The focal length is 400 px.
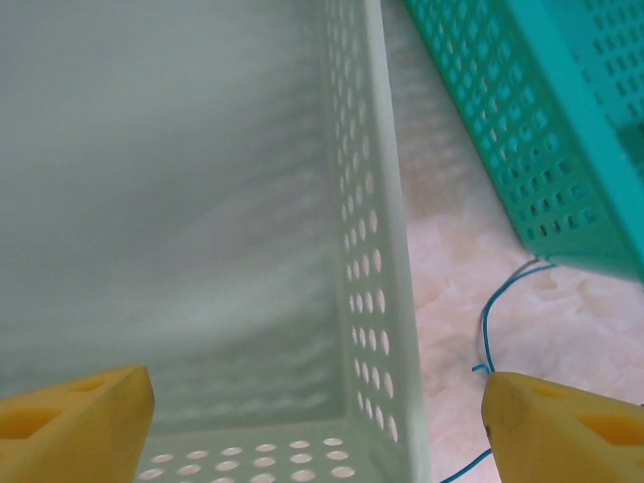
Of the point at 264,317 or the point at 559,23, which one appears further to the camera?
the point at 559,23

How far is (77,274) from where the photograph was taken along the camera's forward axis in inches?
7.86

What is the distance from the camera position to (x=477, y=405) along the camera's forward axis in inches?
8.10

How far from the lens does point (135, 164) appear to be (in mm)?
211

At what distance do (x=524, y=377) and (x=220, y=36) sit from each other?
23.0 centimetres

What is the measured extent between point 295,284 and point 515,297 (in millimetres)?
122

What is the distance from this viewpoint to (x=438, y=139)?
230 millimetres

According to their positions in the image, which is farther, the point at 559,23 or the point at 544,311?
the point at 559,23

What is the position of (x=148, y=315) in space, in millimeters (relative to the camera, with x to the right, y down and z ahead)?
(-84, 36, 199)

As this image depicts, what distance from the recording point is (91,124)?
21.3 centimetres

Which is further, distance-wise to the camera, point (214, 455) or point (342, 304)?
point (342, 304)

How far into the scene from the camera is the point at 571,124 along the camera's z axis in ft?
0.39

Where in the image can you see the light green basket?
[387, 252]

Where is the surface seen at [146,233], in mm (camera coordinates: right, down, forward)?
(-88, -6, 206)

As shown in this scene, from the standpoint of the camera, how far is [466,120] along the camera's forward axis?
0.729 ft

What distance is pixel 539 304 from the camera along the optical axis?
8.58 inches

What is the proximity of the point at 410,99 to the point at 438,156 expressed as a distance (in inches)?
1.52

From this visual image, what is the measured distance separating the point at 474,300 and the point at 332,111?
0.426ft
